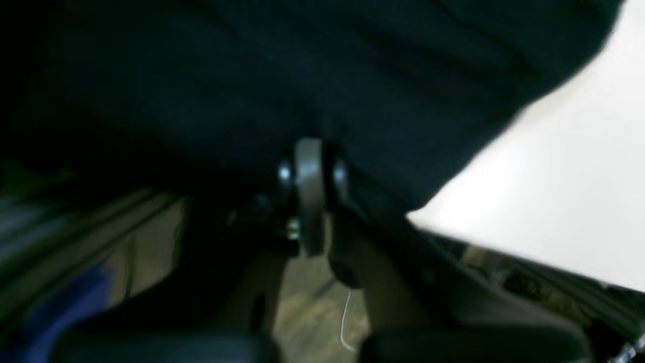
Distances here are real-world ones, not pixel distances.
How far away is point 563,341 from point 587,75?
13.4 cm

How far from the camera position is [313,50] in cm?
10.8

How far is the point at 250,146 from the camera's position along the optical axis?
0.394 feet

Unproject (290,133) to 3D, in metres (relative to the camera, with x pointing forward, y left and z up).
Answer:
(0.122, 0.014, 0.021)

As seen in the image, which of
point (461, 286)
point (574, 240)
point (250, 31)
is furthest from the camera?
point (574, 240)

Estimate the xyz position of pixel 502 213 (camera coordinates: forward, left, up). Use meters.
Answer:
(0.131, -0.085, -0.015)

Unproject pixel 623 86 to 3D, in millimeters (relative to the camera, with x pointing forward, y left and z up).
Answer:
(120, -134, 42)

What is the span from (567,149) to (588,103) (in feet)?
0.07

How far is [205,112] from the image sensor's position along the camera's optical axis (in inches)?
4.39

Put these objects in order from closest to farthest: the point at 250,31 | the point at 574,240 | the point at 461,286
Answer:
the point at 461,286 < the point at 250,31 < the point at 574,240

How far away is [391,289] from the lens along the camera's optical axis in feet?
0.21

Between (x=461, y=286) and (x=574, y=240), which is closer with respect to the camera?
(x=461, y=286)

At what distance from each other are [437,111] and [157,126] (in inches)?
4.56

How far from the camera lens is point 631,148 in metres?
0.13

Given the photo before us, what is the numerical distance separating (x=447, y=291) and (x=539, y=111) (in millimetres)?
112

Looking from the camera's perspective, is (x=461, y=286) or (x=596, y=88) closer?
(x=461, y=286)

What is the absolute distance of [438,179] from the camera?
0.12m

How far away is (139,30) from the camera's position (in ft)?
0.32

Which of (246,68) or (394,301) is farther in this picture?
(246,68)

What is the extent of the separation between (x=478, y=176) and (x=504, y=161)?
1.3 centimetres

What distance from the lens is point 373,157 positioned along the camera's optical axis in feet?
0.41

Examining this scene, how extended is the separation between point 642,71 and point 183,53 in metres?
0.19

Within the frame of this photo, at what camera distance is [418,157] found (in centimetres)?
12.3
